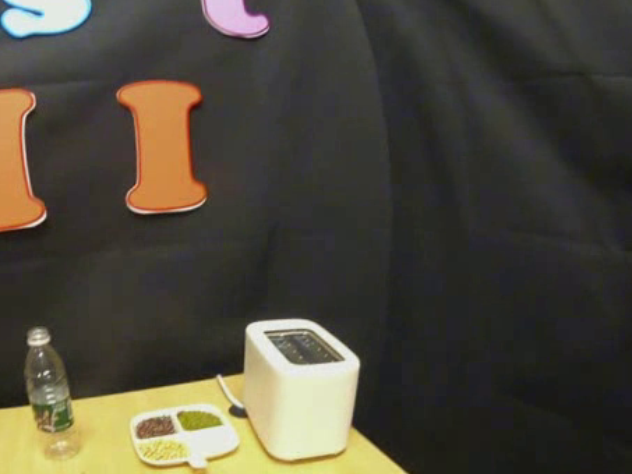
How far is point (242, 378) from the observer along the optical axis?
0.884 m

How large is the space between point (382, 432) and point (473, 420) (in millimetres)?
302

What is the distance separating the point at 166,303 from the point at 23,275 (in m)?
0.303

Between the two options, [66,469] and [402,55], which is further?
[402,55]

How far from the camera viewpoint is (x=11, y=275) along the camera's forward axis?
686mm

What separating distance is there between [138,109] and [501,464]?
1.098 m

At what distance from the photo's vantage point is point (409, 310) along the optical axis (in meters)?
1.073

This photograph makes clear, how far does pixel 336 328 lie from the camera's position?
3.578 feet

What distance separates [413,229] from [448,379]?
0.394 m

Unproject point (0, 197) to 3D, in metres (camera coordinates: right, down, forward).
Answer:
(-0.553, -0.113, 0.666)

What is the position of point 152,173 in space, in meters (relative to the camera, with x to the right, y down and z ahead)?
(-0.309, -0.150, 0.836)

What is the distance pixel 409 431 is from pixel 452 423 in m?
0.141

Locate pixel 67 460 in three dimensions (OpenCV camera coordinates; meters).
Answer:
(-0.351, 0.375, 0.503)

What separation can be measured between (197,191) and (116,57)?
0.366m

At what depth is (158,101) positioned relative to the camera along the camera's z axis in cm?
83.9

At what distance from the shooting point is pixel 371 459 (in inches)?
23.18

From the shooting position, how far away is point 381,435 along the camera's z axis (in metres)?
1.082

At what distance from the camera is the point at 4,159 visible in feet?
2.197

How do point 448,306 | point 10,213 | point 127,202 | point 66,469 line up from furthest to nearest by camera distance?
point 448,306 > point 127,202 > point 10,213 > point 66,469

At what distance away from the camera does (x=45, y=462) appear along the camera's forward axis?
0.488m

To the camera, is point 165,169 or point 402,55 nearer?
point 165,169

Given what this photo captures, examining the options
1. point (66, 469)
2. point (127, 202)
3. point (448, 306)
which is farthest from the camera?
point (448, 306)

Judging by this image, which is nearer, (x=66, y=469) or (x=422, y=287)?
(x=66, y=469)
